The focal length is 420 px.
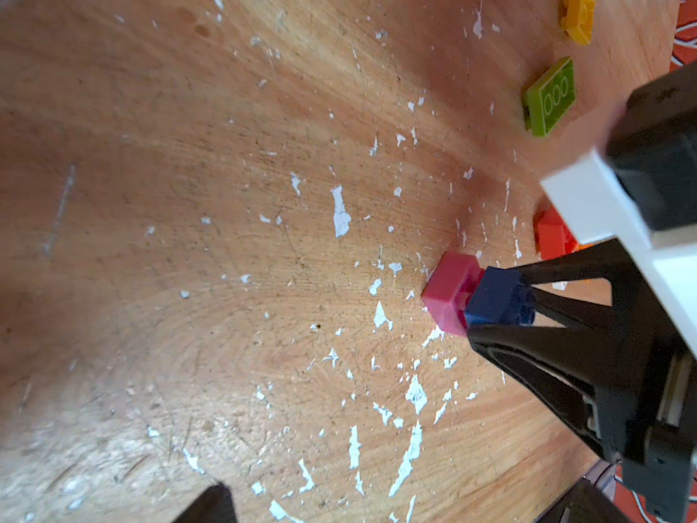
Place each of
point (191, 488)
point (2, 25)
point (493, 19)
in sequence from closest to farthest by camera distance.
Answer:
1. point (2, 25)
2. point (191, 488)
3. point (493, 19)

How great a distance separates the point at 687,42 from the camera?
65.1 centimetres

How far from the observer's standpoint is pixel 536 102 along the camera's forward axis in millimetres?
271

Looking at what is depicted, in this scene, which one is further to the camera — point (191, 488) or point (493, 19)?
point (493, 19)

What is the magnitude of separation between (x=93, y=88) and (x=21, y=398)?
0.07 m

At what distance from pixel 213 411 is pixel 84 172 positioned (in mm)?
79

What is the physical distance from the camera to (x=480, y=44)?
0.24m

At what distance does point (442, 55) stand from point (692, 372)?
0.17 m

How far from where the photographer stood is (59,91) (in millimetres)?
113

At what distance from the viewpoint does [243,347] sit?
155 mm

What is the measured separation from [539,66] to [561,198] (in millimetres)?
207

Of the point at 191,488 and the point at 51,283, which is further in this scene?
the point at 191,488

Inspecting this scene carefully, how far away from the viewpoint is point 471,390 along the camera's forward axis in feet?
0.91

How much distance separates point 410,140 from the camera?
204mm

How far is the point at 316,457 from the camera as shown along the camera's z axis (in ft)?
0.61

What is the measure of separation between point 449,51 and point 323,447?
191 millimetres

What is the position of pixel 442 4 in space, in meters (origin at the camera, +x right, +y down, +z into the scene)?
(0.048, -0.120, 0.208)

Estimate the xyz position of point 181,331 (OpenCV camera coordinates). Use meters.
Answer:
(-0.051, 0.021, 0.139)

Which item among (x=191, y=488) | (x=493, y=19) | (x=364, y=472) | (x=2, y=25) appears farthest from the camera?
(x=493, y=19)

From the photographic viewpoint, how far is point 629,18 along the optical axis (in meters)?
0.43

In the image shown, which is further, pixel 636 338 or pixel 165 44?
pixel 636 338

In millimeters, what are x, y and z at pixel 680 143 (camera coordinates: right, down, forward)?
(85, -28, 99)
